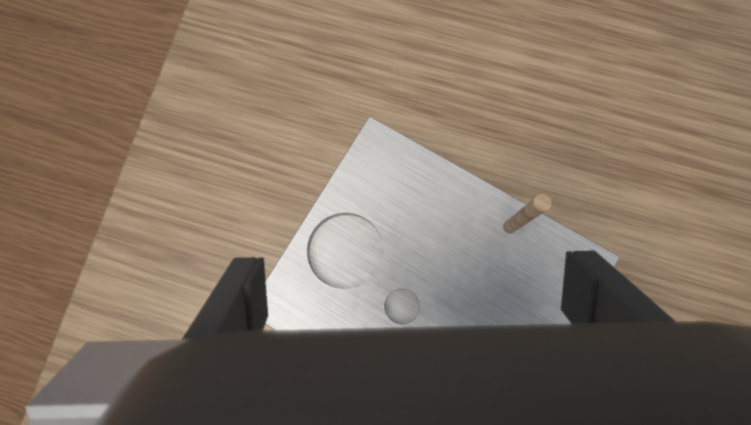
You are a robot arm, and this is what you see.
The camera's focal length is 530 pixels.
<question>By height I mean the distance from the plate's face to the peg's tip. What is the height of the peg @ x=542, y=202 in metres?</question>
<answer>0.053m.</answer>
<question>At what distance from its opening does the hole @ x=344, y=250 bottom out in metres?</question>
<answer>0.007m.</answer>
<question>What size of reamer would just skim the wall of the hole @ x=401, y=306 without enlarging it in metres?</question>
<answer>0.015m.</answer>
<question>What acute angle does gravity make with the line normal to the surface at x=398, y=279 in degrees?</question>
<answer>0°.</answer>
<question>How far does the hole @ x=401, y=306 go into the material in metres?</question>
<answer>0.006m.</answer>
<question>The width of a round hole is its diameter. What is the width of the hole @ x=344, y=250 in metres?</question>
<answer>0.033m.</answer>
